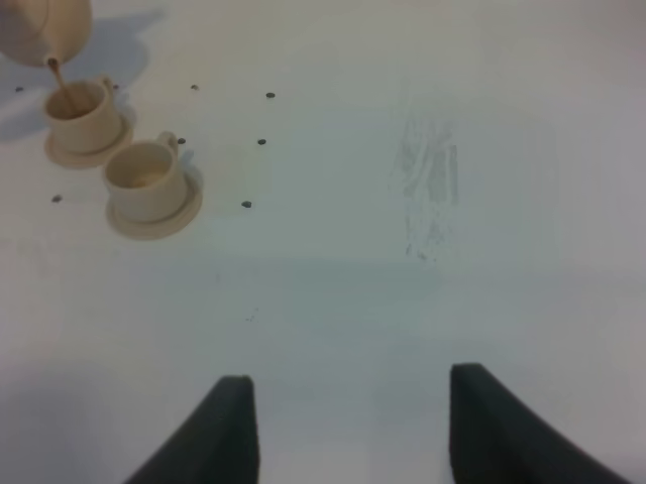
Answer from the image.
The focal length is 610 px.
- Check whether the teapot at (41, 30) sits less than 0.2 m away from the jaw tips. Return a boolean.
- False
